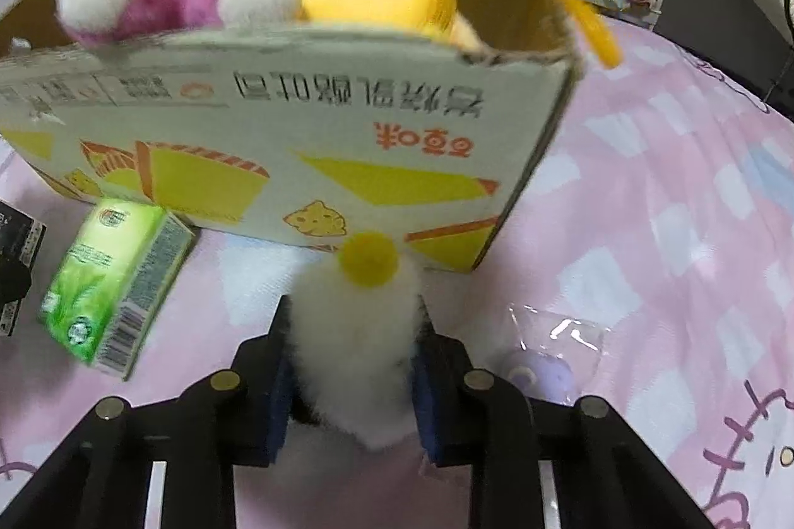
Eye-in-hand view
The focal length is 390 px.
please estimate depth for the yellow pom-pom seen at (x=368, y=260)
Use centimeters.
~10.2 centimeters
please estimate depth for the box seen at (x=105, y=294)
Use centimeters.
~13.0 centimeters
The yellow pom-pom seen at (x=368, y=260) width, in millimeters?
~16 millimeters
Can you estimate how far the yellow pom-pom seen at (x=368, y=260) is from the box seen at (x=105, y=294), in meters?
~0.108 meters
